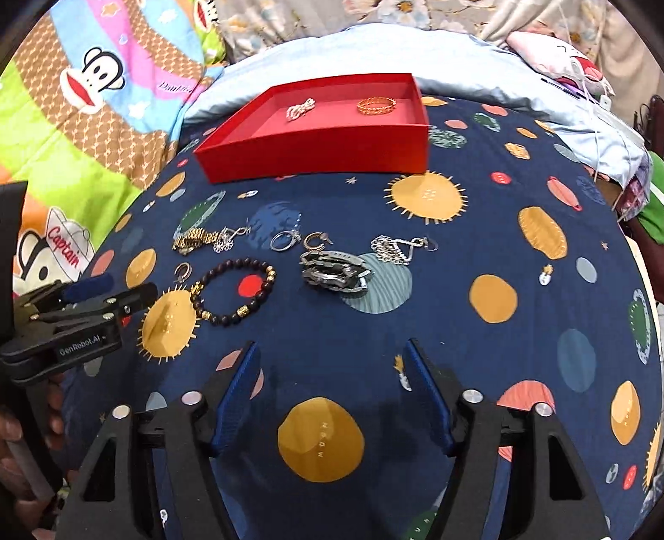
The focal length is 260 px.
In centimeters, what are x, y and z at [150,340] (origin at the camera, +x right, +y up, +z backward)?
(-14.6, -5.5, -16.9)

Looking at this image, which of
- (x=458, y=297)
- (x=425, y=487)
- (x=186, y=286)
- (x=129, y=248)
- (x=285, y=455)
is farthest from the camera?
(x=129, y=248)

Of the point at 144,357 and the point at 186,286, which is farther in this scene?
the point at 186,286

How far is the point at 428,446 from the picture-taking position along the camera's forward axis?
10.4 centimetres

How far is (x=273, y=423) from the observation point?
12.5cm

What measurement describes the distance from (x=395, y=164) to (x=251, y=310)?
0.173m

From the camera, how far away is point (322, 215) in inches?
8.35

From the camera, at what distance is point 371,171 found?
0.231 m

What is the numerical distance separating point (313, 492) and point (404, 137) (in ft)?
0.833

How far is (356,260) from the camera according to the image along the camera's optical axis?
0.166 m

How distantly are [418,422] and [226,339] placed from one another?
0.128 meters

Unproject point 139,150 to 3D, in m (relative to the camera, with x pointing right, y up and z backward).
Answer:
(-0.398, 0.254, -0.395)

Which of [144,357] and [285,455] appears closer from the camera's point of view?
[285,455]

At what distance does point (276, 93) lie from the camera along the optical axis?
0.377m

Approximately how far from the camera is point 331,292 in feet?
0.554

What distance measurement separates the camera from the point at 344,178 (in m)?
0.234

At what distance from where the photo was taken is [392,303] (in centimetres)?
15.6

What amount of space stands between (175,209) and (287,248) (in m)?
0.182

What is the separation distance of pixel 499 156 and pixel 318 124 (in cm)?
23.8

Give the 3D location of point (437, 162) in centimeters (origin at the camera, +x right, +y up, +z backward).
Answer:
(10.5, 10.8, -23.2)

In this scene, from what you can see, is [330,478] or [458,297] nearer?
[330,478]

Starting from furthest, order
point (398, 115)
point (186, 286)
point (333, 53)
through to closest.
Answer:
point (333, 53) → point (398, 115) → point (186, 286)

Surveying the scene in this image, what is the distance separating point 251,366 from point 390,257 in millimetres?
118
